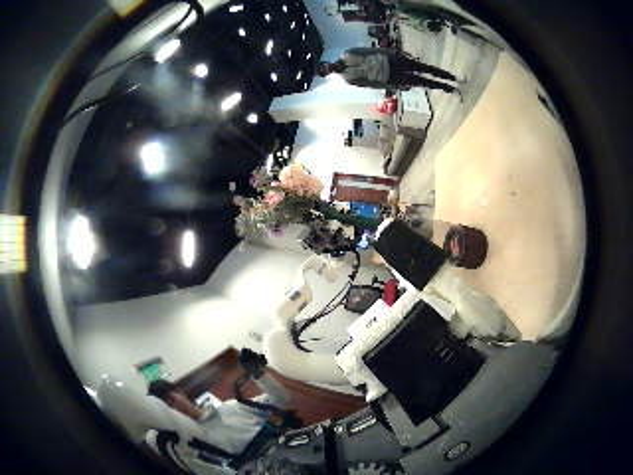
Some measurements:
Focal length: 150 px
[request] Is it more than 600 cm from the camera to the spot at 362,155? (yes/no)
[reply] No
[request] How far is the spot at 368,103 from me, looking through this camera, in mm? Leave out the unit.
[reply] 2655
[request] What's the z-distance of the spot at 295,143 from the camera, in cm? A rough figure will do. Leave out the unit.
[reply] 514
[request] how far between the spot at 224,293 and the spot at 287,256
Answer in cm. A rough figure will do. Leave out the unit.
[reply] 146
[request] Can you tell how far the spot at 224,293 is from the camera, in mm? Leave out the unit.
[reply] 2311
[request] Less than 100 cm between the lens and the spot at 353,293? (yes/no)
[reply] No
